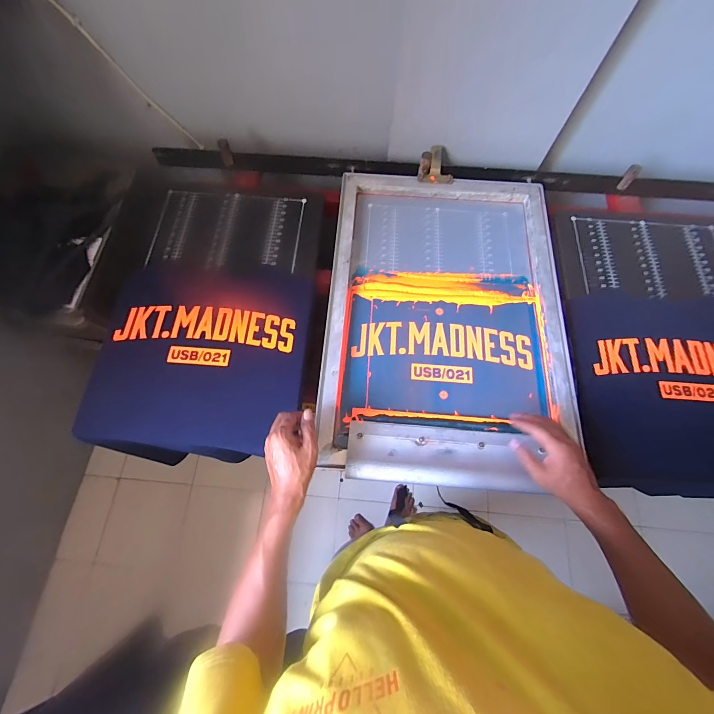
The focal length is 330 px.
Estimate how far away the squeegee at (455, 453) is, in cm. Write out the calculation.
Edge pixels: (345, 473), (542, 490)
Physical span ≈ 32.8 cm
Span in pixels = √((542 - 345)² + (490 - 473)²) = 198 px
Depth = focal length · physical span / span in pixels = 330 · 32.8 / 198 = 54.7 cm
